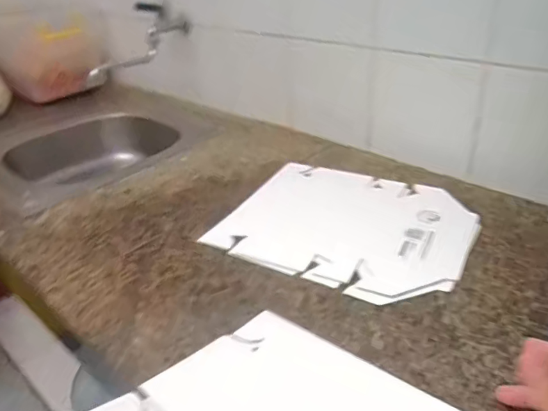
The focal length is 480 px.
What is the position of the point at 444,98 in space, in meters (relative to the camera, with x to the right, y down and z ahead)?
(0.283, -0.178, 0.791)

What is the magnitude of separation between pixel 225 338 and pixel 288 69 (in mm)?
617

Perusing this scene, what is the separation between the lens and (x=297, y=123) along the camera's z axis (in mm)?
1012

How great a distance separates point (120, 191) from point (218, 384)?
473mm

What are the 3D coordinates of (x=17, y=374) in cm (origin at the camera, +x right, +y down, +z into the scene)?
(-82.0, 54.0, 152.7)

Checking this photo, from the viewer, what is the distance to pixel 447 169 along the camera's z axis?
83.8cm

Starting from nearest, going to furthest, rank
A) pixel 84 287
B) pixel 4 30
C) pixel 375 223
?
pixel 84 287 < pixel 375 223 < pixel 4 30

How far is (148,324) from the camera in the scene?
55.3cm

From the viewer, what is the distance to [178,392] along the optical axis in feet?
1.467

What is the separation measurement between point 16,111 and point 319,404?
3.672ft

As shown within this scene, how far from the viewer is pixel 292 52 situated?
94.1 cm

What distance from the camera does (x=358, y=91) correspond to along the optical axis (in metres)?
0.902

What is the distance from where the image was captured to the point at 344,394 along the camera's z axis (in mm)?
459

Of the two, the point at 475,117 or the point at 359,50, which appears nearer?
the point at 475,117

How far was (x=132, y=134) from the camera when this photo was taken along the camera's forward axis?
132.4cm

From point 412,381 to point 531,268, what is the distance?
9.91 inches

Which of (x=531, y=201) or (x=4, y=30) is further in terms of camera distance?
(x=4, y=30)

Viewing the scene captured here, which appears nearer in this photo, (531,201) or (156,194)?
(531,201)

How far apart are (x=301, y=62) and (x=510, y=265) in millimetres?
549

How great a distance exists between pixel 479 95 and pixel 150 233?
1.788 feet

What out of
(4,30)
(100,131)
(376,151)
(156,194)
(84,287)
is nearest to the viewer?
(84,287)

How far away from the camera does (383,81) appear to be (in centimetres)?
85.9

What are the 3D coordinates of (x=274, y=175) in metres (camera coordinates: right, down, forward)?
(0.001, -0.055, 0.859)
